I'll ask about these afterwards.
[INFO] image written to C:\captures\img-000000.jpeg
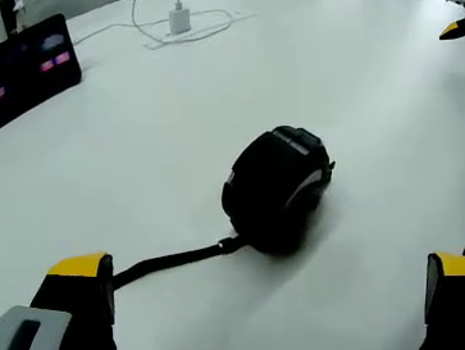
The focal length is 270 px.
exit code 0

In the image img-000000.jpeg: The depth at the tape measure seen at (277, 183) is 16.7 cm.
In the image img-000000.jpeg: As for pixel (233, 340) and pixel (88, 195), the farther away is pixel (88, 195).
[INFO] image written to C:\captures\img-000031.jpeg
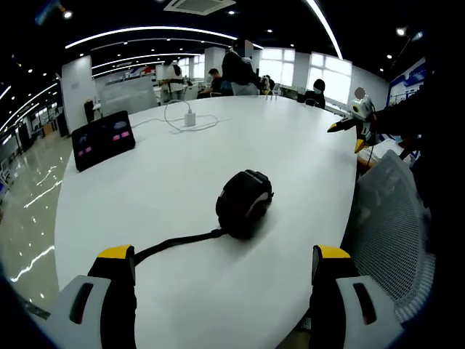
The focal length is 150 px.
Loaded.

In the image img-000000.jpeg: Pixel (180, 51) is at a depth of 47.2 cm.
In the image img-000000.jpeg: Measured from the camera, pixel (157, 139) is 31.4 cm away.
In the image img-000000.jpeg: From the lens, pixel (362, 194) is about 24.4 cm away.
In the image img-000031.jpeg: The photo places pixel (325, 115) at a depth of 119.4 cm.
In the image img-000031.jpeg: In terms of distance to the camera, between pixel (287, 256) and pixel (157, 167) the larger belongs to pixel (157, 167).
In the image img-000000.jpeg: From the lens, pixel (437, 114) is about 31.4 cm away.
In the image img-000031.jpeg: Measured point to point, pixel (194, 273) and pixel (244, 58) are 169.9 cm apart.
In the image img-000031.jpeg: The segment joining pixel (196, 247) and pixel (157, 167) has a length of 24.3 cm.
